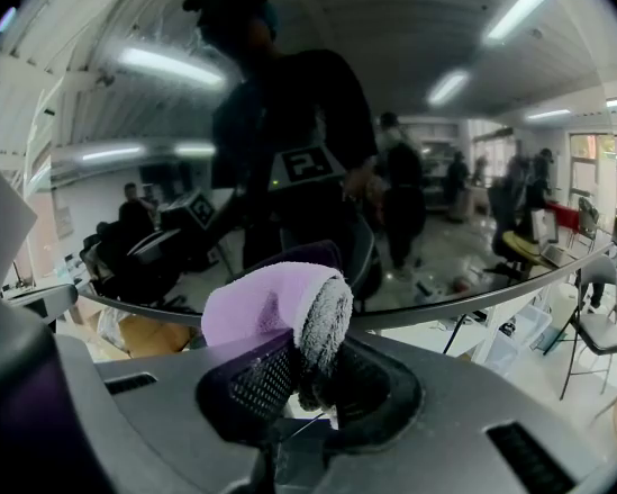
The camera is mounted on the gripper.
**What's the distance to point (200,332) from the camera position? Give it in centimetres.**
approximately 68.6 cm

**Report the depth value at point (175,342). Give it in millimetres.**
approximately 553 mm

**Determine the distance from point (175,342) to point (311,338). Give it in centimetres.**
approximately 80.9 cm

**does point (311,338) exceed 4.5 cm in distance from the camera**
yes

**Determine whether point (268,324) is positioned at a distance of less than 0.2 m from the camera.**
yes

